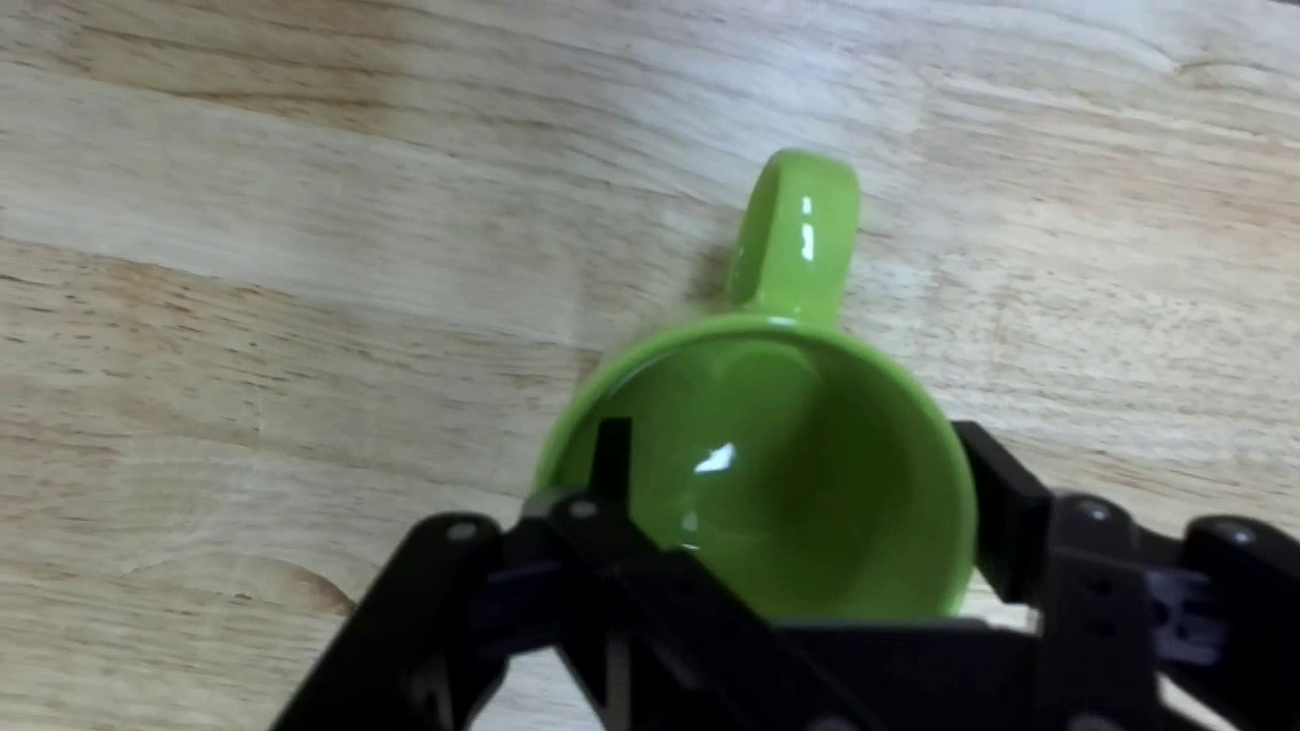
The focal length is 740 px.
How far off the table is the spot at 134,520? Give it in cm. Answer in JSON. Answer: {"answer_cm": 0.0}
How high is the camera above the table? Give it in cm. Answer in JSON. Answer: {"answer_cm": 23.0}
